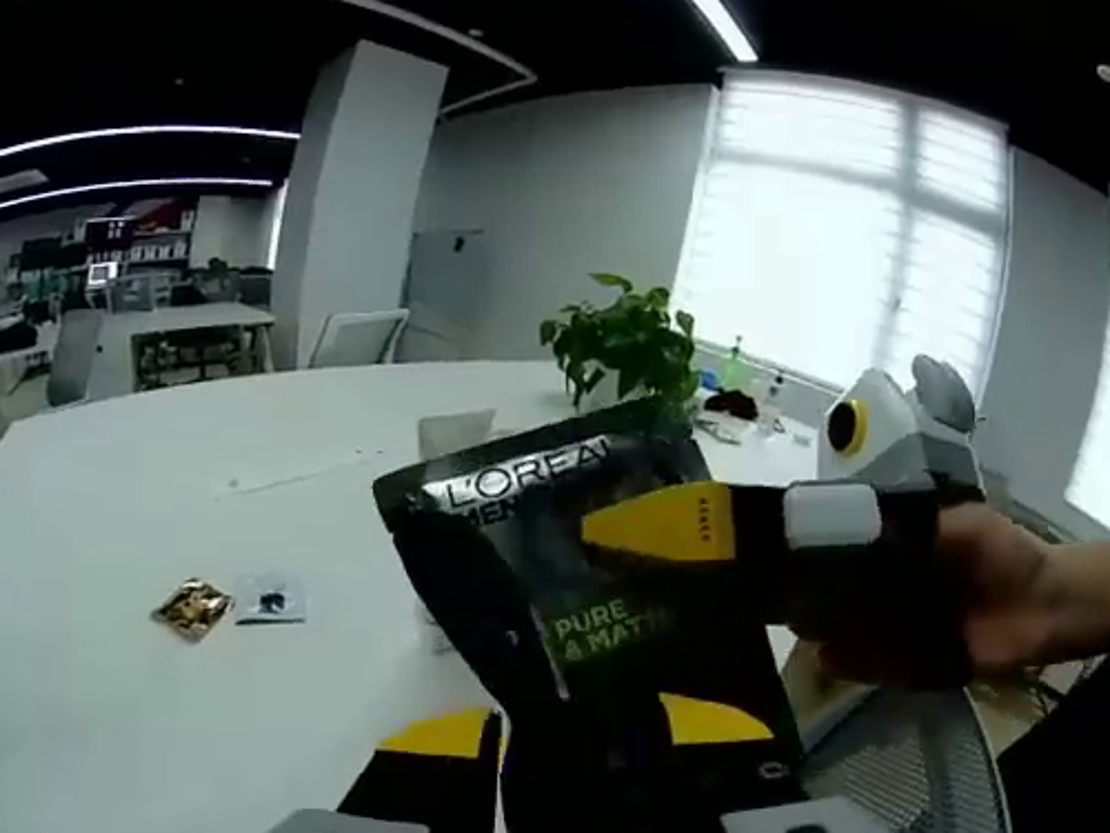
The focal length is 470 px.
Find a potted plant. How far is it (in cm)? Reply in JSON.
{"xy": [622, 336], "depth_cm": 98.9}
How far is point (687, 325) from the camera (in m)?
1.151
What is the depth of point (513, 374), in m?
1.411
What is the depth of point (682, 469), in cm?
17.1
